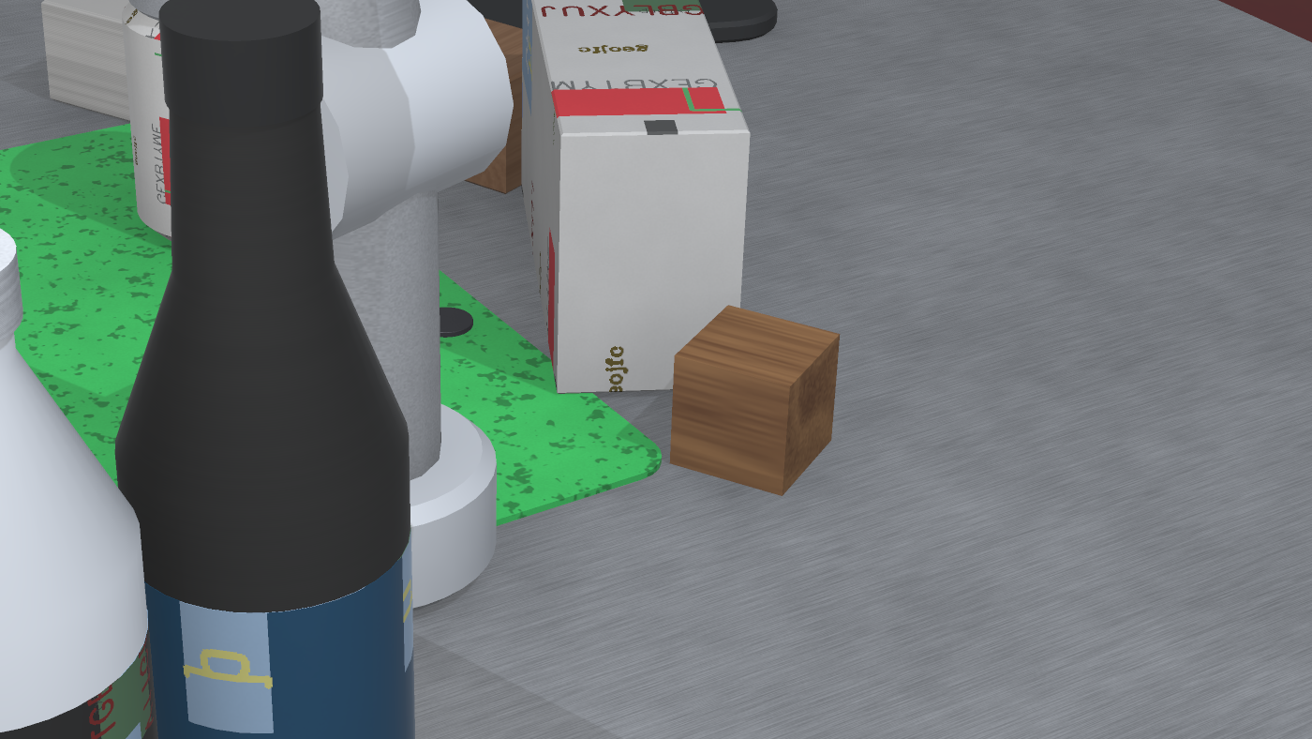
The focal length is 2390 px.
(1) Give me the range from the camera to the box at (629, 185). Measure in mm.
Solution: I'd estimate 753mm.
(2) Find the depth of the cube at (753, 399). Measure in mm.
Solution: Roughly 730mm from the viewpoint.
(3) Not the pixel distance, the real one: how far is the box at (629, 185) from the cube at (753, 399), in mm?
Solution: Around 80mm, point to point.
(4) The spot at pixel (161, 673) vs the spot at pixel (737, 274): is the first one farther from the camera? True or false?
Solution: false
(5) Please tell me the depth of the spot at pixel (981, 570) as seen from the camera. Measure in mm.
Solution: Somewhere near 709mm.
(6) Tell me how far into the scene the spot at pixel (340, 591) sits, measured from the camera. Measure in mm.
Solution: I'd say 484mm.
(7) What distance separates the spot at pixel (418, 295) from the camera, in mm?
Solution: Roughly 646mm from the viewpoint.
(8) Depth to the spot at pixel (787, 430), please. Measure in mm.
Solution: 730mm from the camera.
